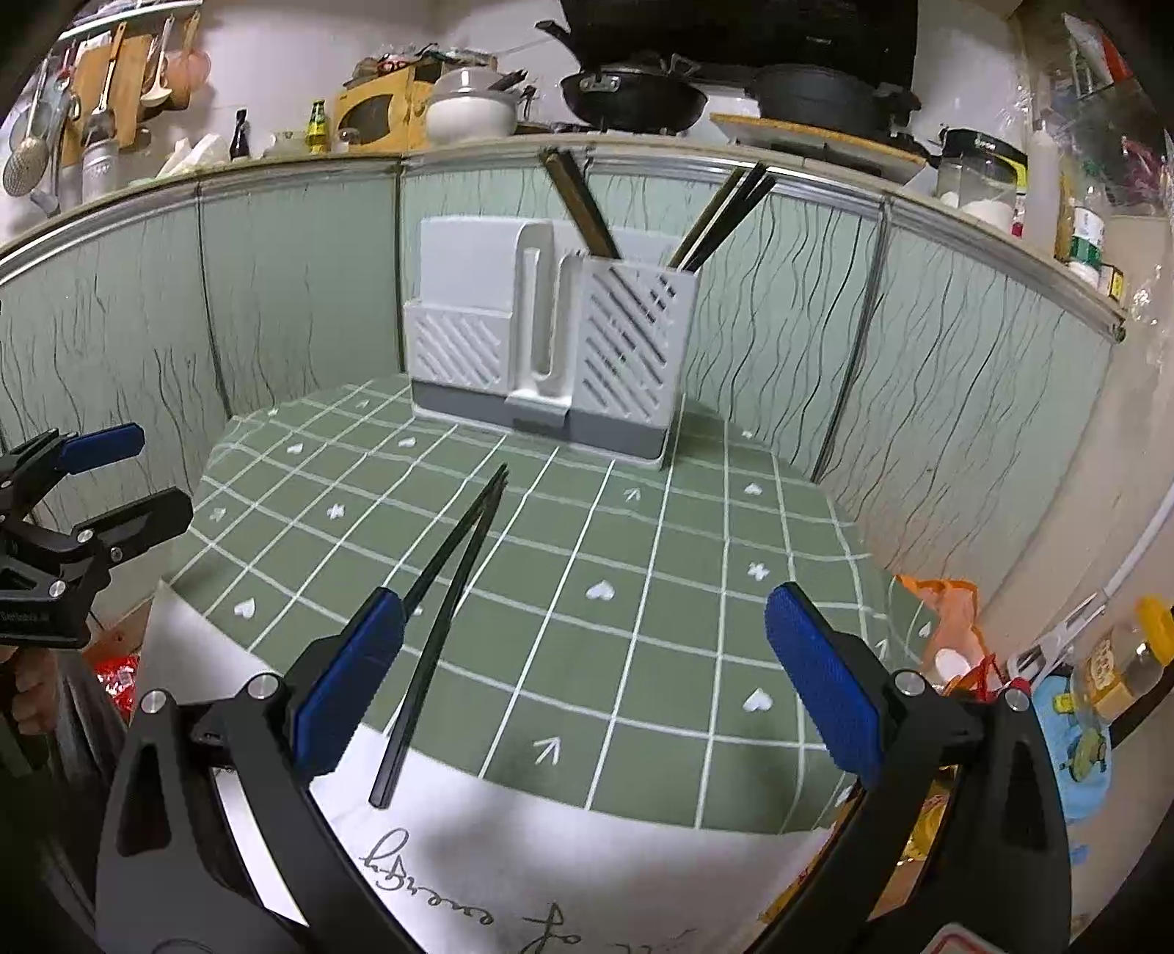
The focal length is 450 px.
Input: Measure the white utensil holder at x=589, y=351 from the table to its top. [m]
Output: 0.152
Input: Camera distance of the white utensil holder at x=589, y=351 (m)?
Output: 0.332
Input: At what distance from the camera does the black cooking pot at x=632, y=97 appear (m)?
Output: 0.662
